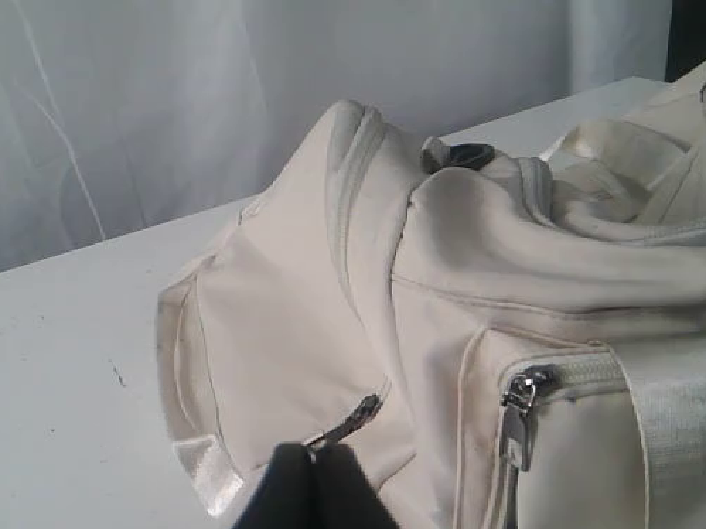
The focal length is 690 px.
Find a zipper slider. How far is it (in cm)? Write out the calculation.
Position in the image: (519, 396)
Edge pixels: (507, 460), (535, 367)
Size in the image = sqrt((535 - 507)^2 + (460 - 367)^2) = 97 px
True size: about 3.1 cm
Depth = focal length * true size / size in the image = 690 * 3.1 / 97 = 22.1 cm
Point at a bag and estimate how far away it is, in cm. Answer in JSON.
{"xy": [522, 338], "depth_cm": 21.4}
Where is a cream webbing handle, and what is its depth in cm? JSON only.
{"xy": [689, 385], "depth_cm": 19.9}
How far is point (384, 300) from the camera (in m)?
0.251
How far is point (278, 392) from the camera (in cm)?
33.3
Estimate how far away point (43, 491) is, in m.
0.391
